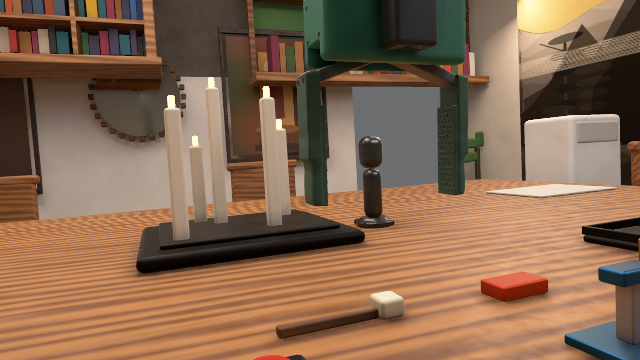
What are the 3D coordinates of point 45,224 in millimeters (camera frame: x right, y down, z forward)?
(-1173, 190, 1824)

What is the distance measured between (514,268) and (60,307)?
0.80m

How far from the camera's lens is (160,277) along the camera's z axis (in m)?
0.87

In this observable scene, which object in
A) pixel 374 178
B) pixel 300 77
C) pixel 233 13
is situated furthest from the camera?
pixel 233 13

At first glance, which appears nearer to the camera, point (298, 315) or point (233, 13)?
point (298, 315)

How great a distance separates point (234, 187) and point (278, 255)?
1604 millimetres

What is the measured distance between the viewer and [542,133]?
106.37 inches

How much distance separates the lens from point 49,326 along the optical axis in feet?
2.08

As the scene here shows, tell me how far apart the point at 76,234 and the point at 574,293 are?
150.6 cm

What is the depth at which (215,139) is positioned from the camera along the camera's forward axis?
120.7 centimetres

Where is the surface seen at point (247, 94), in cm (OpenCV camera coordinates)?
(-63.9, -75.3, 376.1)

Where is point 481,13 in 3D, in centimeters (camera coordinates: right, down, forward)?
(165.0, -170.1, 436.2)

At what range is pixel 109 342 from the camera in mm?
564

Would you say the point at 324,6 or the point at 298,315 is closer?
the point at 324,6

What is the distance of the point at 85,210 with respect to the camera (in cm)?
341.9

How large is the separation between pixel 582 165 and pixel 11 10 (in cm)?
369.5

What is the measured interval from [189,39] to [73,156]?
1.37 meters

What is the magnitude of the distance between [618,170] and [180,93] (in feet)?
10.77

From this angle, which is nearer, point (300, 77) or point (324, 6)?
point (324, 6)

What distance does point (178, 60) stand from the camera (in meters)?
3.73

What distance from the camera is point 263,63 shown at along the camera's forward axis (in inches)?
149.71

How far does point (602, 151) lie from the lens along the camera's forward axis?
261.4cm

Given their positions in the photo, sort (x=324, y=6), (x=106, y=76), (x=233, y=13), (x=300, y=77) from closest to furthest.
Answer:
(x=324, y=6) < (x=300, y=77) < (x=106, y=76) < (x=233, y=13)
